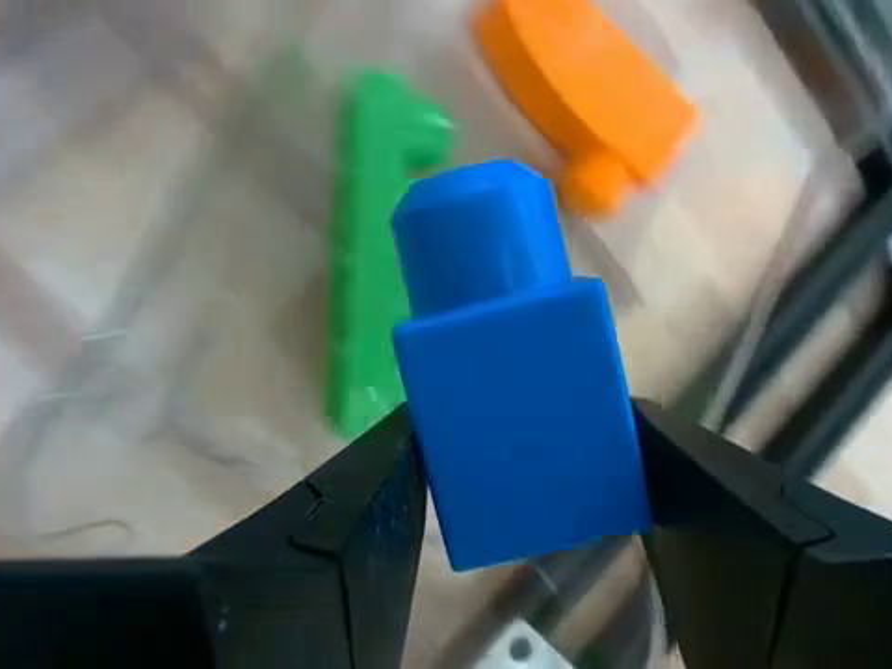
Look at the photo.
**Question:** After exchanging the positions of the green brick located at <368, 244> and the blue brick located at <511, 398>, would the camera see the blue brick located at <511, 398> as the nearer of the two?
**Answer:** No

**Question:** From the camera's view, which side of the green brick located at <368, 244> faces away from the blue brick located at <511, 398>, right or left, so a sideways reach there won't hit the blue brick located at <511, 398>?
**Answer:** Left

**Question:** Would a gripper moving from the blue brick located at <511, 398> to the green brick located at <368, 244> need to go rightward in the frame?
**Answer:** No

